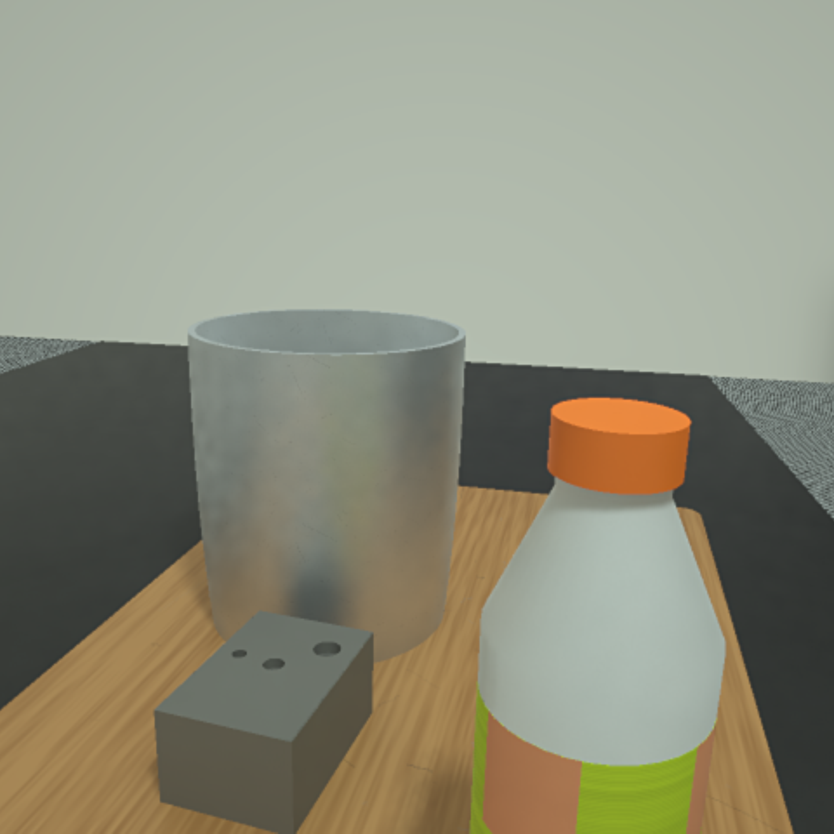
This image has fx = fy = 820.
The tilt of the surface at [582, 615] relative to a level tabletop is 66 degrees.
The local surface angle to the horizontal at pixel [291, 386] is 90 degrees.
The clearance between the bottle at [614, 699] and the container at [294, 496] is 6 inches.
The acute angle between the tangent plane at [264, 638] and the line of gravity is 90 degrees.
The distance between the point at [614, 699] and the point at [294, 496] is 8 inches.
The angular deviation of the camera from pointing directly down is 75 degrees.
